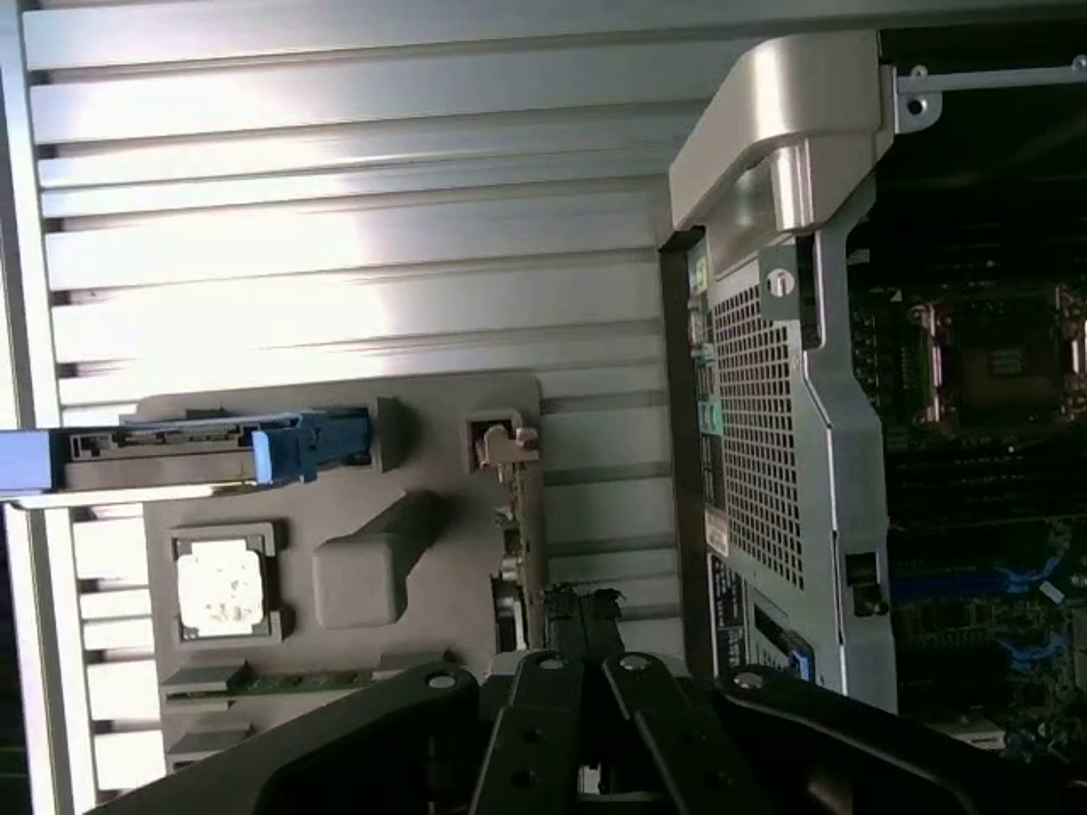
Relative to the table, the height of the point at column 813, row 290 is 146 mm.
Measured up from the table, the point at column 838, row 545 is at 164 mm.
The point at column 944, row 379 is 16 mm above the table.
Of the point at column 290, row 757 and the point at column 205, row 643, the point at column 290, row 757 is higher.
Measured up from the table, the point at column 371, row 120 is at 0 mm.
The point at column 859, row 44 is 166 mm above the table.
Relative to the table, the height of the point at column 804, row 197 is 159 mm.
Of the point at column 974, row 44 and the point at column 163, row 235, the point at column 163, row 235 is lower.
